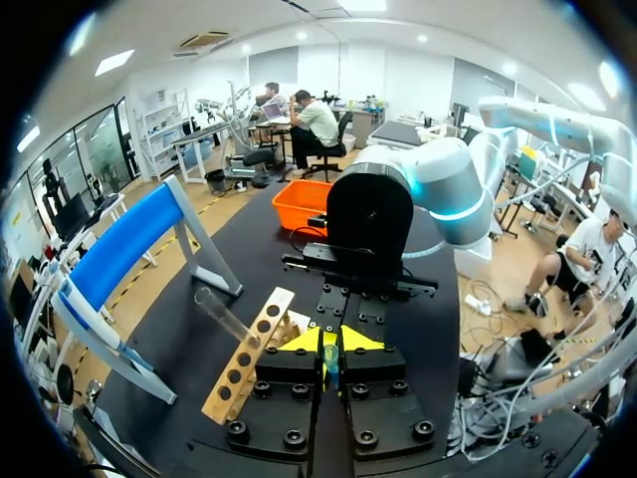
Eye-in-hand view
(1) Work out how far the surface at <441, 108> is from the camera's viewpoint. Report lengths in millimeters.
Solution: 3569 millimeters
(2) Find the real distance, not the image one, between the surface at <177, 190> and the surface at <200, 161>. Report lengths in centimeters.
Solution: 291.6 centimeters
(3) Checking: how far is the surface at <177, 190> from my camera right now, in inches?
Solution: 10.9 inches
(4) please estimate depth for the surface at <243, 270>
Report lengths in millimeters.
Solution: 482 millimeters
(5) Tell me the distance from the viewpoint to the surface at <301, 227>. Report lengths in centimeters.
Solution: 57.6 centimeters
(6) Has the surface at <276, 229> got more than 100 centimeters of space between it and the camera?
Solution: No
